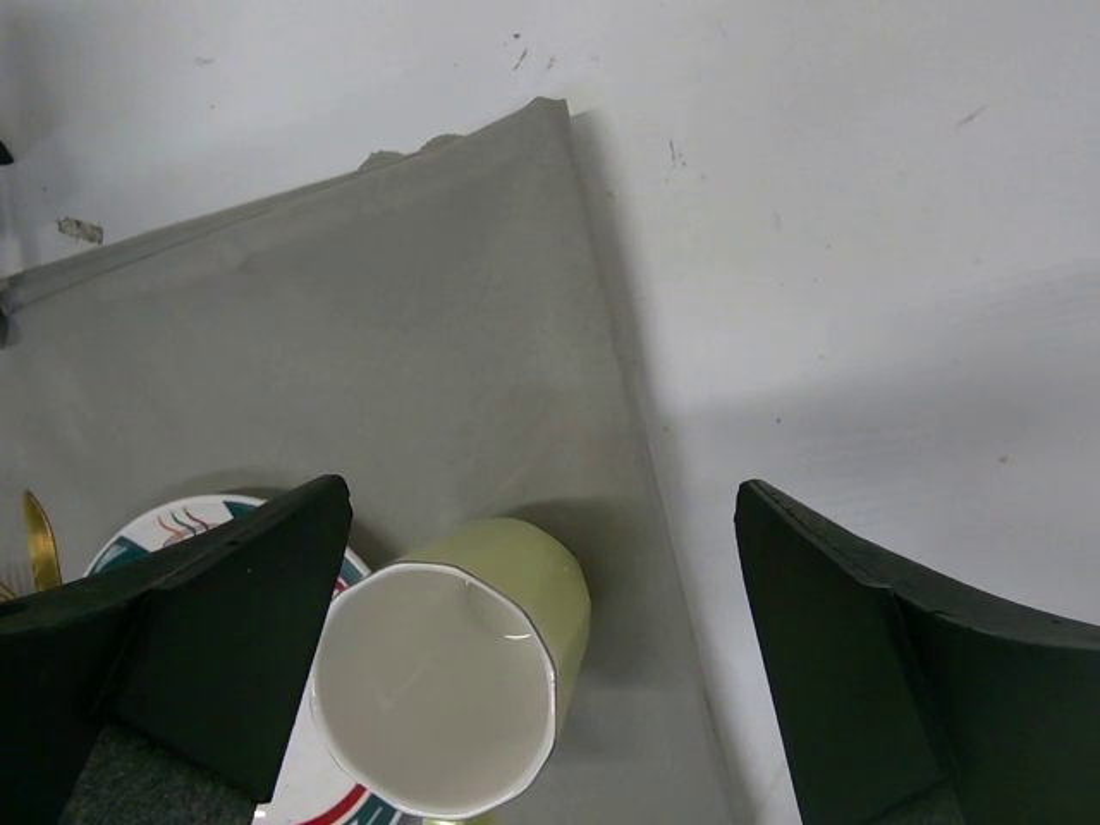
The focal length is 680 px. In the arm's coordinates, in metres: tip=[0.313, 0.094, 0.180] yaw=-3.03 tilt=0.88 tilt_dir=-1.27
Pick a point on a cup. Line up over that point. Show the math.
Cup: at (449, 660)
Spot straight below the gripper: (633, 447)
Gap right in the picture ≈ -0.055 m
Gap up in the picture ≈ -0.072 m
Picture right, in the arm's axes = (cos(yaw), sin(yaw)) = (cos(-3.03), sin(-3.03)) = (-0.994, -0.111)
Picture up, in the arm's axes = (-sin(yaw), cos(yaw)) = (0.111, -0.994)
Move = gap right × picture right + gap up × picture up = -0.055 × (-0.994, -0.111) + (-0.072) × (0.111, -0.994) = (0.047, 0.078) m
New position = tip + move = (0.313, 0.094) + (0.047, 0.078) = (0.360, 0.172) m
Length of the move = √(0.047² + 0.078²) = 0.091 m
Lined up to begin with (within 0.02 m)? 0.091 ≥ 0.02, so no
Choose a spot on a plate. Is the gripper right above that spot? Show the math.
Plate: at (315, 791)
Spot straight below the gripper: (633, 447)
Gap right in the picture ≈ -0.157 m
Gap up in the picture ≈ -0.175 m
Picture right, in the arm's axes = (cos(yaw), sin(yaw)) = (cos(-3.03), sin(-3.03)) = (-0.994, -0.111)
Picture up, in the arm's axes = (-sin(yaw), cos(yaw)) = (0.111, -0.994)
Move = gap right × picture right + gap up × picture up = -0.157 × (-0.994, -0.111) + (-0.175) × (0.111, -0.994) = (0.137, 0.191) m
New position = tip + move = (0.313, 0.094) + (0.137, 0.191) = (0.450, 0.285) m
Length of the move = √(0.137² + 0.191²) = 0.235 m
Lined up (within 0.02 m)? 0.235 ≥ 0.02, so no
